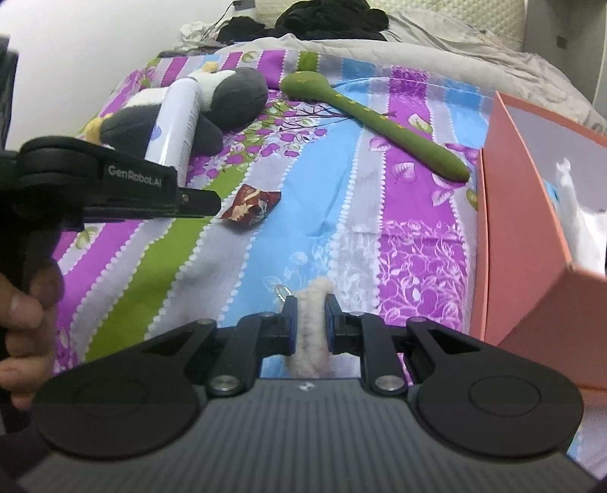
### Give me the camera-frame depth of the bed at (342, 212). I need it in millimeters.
It's roughly 279 mm from the lens.

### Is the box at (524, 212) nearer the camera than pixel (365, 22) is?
yes

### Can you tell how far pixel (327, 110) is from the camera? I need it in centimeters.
Pixel (327, 110) sits about 46.4 cm away.

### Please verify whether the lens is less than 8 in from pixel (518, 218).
yes

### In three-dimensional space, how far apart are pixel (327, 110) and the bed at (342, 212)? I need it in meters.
~0.273 m

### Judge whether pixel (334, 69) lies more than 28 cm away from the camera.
yes

